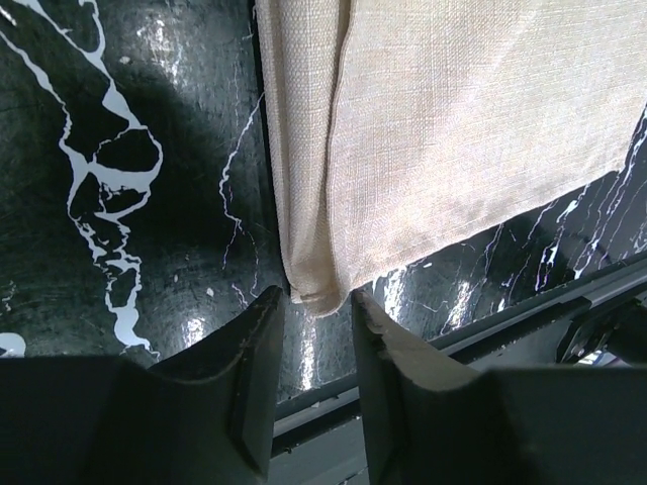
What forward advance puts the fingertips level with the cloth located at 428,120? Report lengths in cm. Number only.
6.4
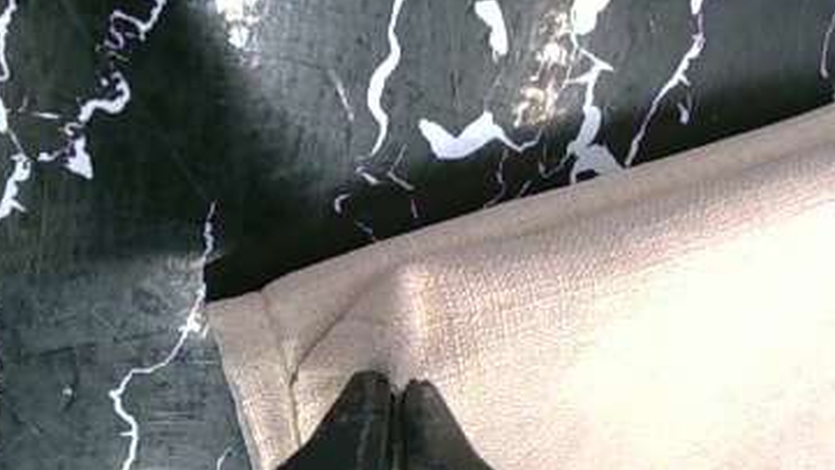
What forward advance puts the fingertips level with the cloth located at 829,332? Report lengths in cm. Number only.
4.7
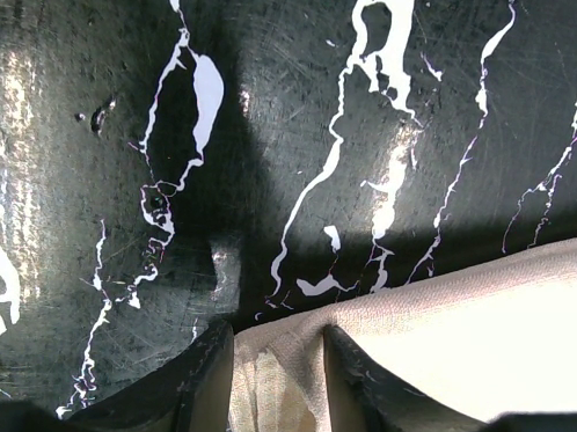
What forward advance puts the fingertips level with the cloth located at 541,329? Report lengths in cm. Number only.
2.8
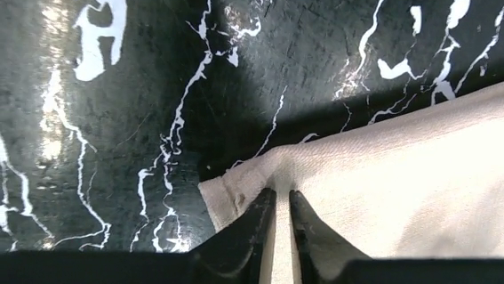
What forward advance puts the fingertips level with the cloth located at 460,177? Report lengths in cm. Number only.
2.9
